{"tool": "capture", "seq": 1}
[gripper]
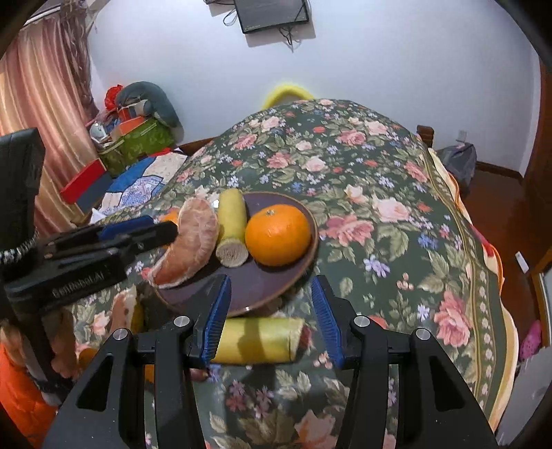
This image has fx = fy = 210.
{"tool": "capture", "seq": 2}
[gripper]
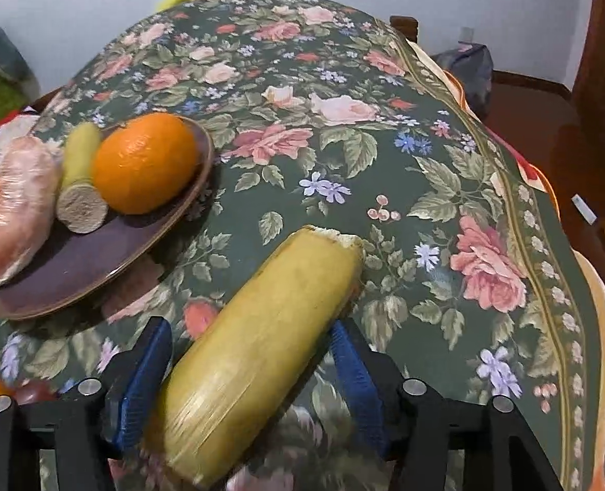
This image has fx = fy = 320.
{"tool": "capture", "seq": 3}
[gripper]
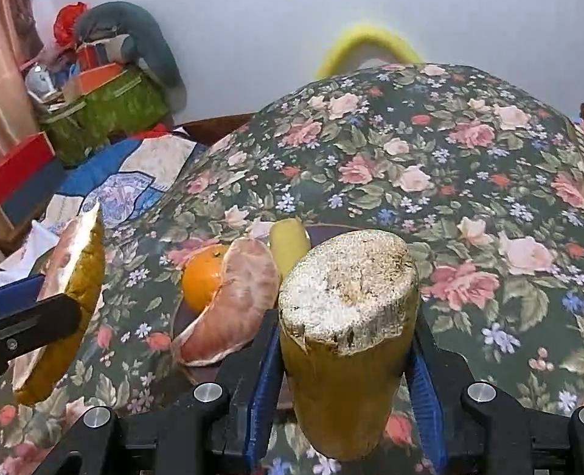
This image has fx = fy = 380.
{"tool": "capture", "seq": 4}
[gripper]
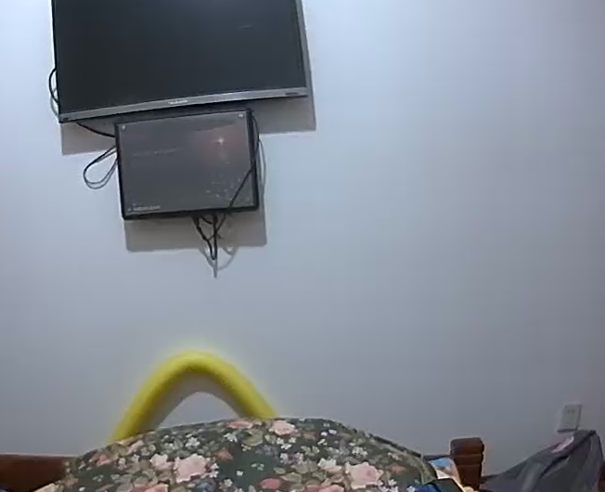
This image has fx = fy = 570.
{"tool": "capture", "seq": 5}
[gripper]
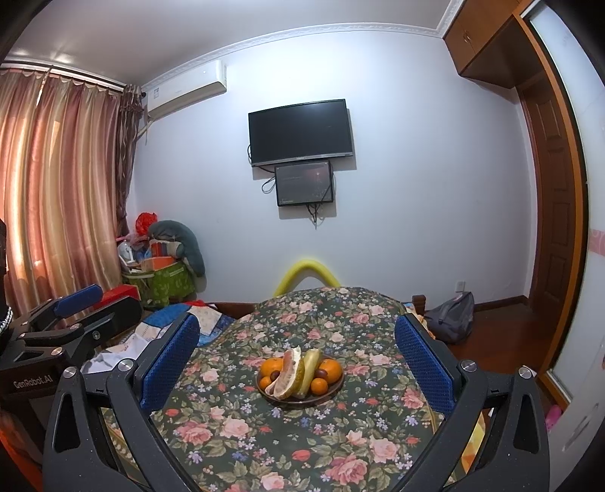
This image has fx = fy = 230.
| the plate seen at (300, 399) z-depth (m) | 0.396 |
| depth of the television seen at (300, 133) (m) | 1.493 |
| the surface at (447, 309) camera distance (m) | 1.301 |
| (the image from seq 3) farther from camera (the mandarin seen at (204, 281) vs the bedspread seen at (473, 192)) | bedspread |
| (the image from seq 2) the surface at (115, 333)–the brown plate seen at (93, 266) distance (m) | 0.044 |
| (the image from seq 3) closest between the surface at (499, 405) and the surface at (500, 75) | surface at (499, 405) |
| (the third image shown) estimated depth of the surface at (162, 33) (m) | 1.484 |
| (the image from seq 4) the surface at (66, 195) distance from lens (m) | 1.641 |
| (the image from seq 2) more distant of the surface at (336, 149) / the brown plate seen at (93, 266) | surface at (336, 149) |
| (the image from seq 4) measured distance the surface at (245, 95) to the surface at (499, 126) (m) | 0.781 |
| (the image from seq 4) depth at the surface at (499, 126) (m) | 1.697 |
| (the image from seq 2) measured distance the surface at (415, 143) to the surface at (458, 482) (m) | 0.193 |
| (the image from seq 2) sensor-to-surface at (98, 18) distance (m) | 0.908 |
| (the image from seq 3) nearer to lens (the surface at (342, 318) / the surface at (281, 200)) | surface at (342, 318) |
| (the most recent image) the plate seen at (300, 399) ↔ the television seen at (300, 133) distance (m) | 1.568 |
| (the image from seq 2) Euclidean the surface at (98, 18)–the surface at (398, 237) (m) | 1.511 |
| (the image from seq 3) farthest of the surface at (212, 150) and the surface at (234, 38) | surface at (234, 38) |
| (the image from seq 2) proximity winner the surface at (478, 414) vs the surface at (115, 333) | surface at (478, 414) |
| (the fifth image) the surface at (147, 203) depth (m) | 1.922 |
